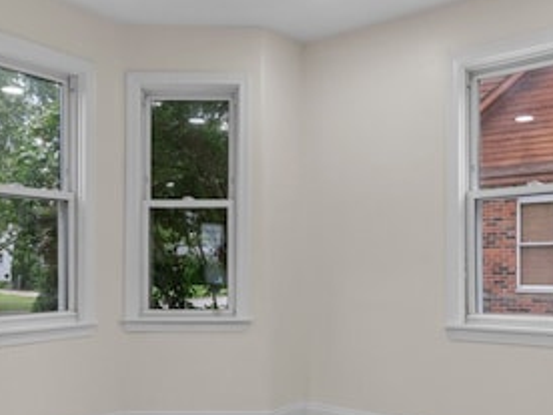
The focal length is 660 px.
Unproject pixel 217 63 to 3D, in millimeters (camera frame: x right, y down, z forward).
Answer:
(-380, -888, 4305)

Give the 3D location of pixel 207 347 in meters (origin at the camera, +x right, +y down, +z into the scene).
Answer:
(-0.44, 0.90, 4.14)

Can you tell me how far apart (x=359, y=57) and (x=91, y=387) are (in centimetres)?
266

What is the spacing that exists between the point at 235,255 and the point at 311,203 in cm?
66

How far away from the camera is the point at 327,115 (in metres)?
4.52

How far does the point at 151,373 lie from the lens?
409cm

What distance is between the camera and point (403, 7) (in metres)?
4.07

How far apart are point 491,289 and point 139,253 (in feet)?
6.95

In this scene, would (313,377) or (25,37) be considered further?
(313,377)

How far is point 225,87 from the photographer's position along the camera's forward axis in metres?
4.34

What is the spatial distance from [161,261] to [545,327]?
230 cm

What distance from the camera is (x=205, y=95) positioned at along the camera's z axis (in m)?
4.38

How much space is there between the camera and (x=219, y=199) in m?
4.32

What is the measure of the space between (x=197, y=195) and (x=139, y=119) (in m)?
0.59

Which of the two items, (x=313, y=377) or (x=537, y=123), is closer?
(x=537, y=123)

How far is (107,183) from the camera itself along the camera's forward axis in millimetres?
4068

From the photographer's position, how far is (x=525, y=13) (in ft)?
12.4

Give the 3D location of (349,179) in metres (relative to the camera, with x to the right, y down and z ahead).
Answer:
(0.46, -0.17, 4.36)

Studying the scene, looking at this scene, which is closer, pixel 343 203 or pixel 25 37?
pixel 25 37

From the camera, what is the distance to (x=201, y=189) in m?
4.33

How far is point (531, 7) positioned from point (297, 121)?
1557mm
